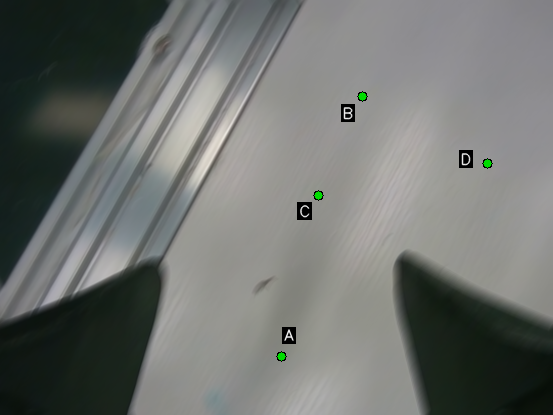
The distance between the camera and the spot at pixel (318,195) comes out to 289 mm.
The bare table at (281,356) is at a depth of 274 mm.
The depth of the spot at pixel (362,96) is 298 mm.
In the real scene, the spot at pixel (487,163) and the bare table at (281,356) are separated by 201 mm, point to point.
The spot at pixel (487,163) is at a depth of 288 mm.
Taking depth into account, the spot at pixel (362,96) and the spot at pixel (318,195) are 81 mm apart.
